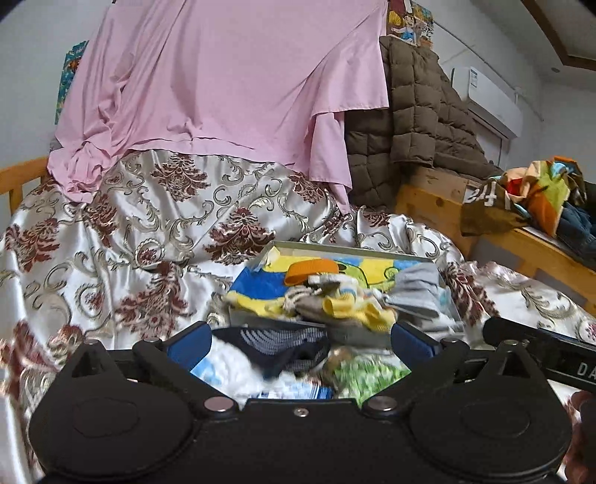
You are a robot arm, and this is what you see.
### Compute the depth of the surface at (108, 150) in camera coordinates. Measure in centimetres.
70.0 centimetres

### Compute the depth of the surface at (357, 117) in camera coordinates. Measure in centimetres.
82.4 centimetres

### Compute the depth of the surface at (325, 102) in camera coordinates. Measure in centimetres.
80.1 centimetres

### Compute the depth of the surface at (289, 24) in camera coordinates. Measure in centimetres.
85.7 centimetres

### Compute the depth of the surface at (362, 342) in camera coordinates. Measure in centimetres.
33.6 centimetres

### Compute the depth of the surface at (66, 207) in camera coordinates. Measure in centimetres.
43.8 centimetres

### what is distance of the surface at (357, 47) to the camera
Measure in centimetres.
76.7 centimetres

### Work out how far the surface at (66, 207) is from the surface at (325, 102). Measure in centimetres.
79.4 centimetres

